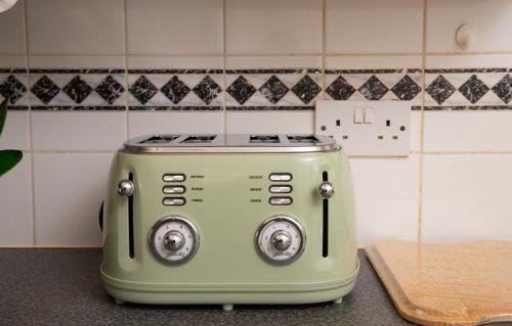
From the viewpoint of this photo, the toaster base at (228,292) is 94.2 cm away.
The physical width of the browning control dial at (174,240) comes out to 6.0 cm.
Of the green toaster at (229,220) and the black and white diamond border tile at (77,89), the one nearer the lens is the green toaster.
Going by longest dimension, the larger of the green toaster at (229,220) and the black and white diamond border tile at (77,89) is the green toaster.
